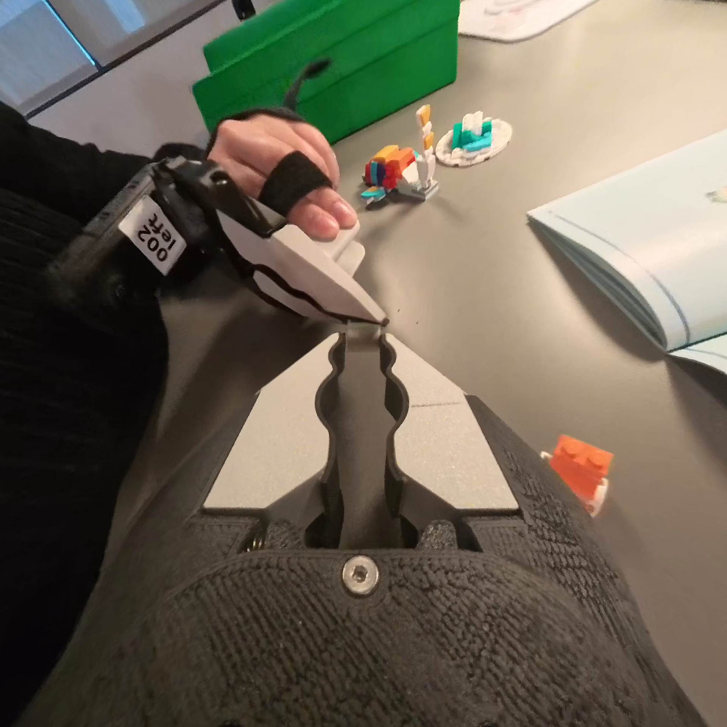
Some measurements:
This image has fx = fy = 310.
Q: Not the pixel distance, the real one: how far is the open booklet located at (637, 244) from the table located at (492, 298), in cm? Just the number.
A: 7.3
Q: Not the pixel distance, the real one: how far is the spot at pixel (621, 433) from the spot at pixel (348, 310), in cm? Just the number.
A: 13.3
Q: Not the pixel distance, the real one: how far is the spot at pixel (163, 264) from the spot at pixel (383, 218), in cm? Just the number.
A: 17.3
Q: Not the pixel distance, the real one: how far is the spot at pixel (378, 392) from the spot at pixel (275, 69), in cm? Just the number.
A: 32.0
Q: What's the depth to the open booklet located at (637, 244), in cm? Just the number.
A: 15.8
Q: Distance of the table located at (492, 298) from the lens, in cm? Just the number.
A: 18.8
